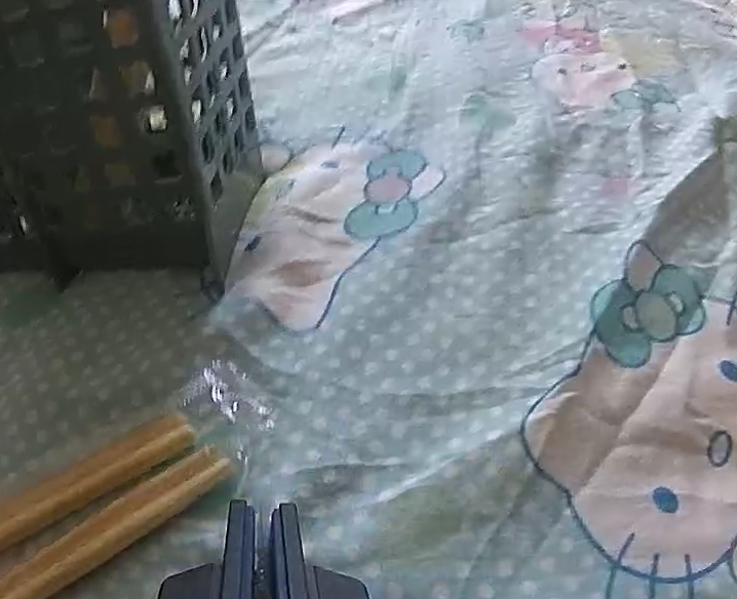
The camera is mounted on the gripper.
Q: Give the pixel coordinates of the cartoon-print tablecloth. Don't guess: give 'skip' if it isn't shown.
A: (575,187)
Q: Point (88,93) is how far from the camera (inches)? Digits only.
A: 5.8
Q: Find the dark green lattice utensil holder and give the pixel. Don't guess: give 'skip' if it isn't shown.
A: (62,105)
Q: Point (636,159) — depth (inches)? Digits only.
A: 8.8
